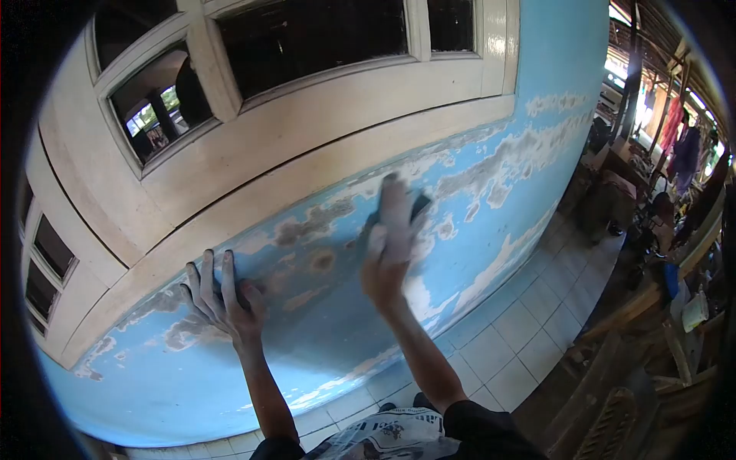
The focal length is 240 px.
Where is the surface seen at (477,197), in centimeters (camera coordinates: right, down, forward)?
(19.4, -7.7, 44.1)

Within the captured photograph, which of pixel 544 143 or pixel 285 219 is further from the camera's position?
pixel 544 143

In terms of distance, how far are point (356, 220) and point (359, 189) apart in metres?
0.046

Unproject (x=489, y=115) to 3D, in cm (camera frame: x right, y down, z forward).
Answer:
(16.8, -18.6, 30.3)

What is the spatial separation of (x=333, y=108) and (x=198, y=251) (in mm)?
200

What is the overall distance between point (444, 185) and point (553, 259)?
1.908 m

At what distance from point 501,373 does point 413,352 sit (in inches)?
50.82

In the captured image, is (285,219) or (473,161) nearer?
(285,219)

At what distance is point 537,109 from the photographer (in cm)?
35.6

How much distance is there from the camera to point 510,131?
0.357 metres

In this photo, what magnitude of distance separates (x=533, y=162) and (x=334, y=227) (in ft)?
1.774

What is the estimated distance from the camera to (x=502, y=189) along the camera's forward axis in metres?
0.487

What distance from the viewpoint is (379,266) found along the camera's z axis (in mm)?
303

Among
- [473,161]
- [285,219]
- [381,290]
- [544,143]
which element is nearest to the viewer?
[285,219]

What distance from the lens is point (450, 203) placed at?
1.308 feet

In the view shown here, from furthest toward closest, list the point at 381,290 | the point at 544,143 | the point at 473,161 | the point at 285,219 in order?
the point at 544,143
the point at 473,161
the point at 381,290
the point at 285,219

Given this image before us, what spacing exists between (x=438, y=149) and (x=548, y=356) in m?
1.690

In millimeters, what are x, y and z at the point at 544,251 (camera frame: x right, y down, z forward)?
(1398, 140, 1666)

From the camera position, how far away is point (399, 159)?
272mm

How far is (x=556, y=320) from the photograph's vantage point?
1.314 metres

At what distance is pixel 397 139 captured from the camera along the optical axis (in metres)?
0.251

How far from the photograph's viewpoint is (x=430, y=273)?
56.3 cm
